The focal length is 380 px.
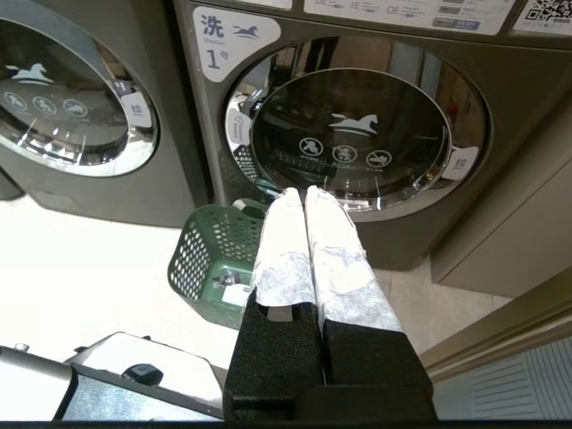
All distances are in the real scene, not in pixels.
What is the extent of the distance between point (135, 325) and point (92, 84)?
71.4cm

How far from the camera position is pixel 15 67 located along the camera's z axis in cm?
78.6

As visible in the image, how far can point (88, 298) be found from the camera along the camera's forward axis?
1194 millimetres

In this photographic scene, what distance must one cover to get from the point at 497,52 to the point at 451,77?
71mm

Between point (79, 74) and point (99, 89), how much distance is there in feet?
0.15

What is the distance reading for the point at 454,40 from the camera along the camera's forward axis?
0.56 m

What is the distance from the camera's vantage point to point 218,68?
2.268ft

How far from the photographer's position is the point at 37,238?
127.2 cm

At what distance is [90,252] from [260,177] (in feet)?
2.31

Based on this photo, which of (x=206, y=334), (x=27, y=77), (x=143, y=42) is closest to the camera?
(x=143, y=42)

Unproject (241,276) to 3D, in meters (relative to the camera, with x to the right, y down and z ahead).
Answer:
(-0.142, 0.195, 1.211)

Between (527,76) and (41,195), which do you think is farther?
(41,195)

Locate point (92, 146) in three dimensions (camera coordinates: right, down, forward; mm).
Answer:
(-497, -175, 973)

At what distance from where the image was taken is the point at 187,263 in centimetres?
102.9

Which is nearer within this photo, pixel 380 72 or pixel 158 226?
pixel 380 72

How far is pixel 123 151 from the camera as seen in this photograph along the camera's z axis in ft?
3.17

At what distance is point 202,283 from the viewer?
3.793ft
